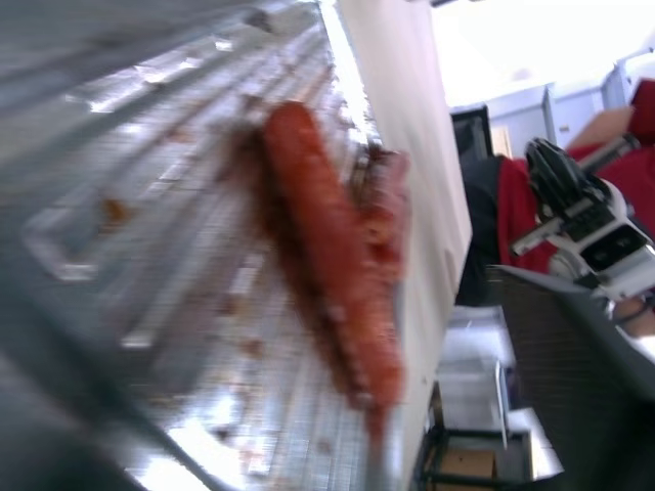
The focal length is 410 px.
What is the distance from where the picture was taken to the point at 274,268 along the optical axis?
0.115 m

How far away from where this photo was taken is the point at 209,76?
0.097 meters

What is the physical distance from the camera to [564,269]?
33.9 centimetres

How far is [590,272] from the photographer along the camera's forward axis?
0.306 meters

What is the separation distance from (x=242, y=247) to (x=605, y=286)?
0.303 meters

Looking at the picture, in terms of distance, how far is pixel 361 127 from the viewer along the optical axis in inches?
7.96

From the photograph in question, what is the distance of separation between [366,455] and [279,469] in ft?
0.216

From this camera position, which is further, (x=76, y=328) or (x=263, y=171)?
(x=263, y=171)

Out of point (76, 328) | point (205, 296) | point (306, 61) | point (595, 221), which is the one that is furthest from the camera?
point (595, 221)

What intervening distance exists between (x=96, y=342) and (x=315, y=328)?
78mm

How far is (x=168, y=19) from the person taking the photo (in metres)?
0.085

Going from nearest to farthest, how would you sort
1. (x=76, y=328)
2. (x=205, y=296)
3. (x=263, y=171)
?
1. (x=76, y=328)
2. (x=205, y=296)
3. (x=263, y=171)

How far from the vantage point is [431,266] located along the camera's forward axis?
12.14 inches

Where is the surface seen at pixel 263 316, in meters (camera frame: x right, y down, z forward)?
(-0.017, 0.018, 0.106)

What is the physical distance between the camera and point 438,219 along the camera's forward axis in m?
0.360

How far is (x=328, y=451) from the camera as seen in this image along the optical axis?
0.131m

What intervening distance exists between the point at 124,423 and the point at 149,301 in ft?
0.070

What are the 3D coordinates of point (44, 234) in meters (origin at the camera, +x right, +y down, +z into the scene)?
(-0.042, -0.002, 0.058)

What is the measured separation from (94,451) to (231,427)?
0.034 m

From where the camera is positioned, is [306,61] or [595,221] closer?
[306,61]

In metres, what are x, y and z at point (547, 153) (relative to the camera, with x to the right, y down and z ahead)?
(0.160, -0.069, 0.291)

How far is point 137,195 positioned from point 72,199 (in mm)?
13

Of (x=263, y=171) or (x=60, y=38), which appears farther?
(x=263, y=171)
